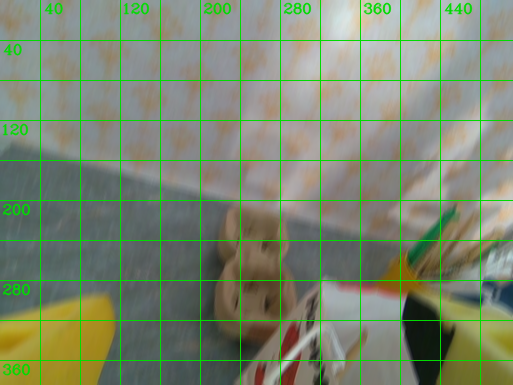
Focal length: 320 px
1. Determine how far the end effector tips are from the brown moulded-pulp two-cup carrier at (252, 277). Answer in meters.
around 0.390 m
